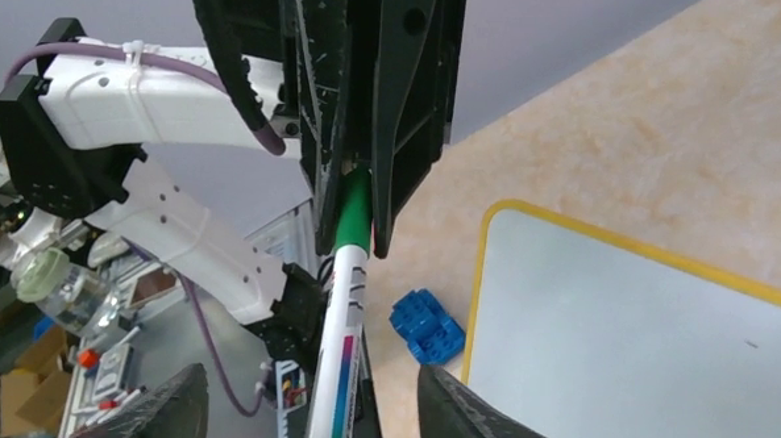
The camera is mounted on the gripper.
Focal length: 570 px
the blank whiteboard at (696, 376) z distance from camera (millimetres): 286
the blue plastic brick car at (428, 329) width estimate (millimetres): 53
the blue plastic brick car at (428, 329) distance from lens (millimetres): 613
